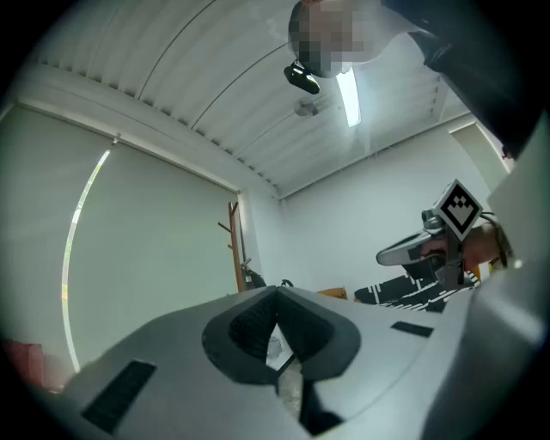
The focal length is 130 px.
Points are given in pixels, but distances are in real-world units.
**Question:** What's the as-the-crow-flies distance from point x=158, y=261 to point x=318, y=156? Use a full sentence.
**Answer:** The estimated distance from point x=318, y=156 to point x=158, y=261 is 2.90 m.

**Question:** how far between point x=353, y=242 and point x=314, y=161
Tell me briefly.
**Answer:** Straight-line distance, point x=353, y=242 to point x=314, y=161: 1.77 m.

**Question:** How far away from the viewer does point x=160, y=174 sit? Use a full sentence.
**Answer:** Point x=160, y=174 sits 1.15 m from the camera.

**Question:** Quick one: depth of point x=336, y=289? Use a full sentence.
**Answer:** The estimated depth of point x=336, y=289 from the camera is 2.01 m.

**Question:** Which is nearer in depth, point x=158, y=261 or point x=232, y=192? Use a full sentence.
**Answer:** For point x=158, y=261 versus point x=232, y=192, closer to the camera is point x=158, y=261.

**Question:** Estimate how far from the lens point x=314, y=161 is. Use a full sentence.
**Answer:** Point x=314, y=161 has a depth from the camera of 2.46 m.

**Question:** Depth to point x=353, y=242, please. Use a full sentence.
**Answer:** Point x=353, y=242 sits 2.15 m from the camera.

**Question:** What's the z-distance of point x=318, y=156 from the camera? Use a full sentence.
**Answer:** The distance between the lens and point x=318, y=156 is 2.36 m.

